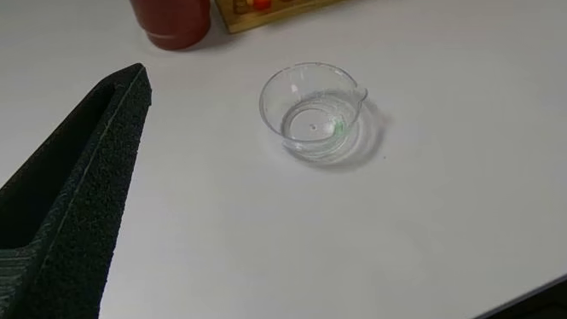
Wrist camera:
range to the point at (328,144) (cm) = 47.6
more distant: the container @ (312,112) or the point at (482,247) = container @ (312,112)
the container @ (312,112) / the point at (158,176) distance (cm) = 14.7
depth at the point at (228,260) (cm) = 43.8
proximity winner the point at (448,187) vs the point at (474,2) = point at (448,187)
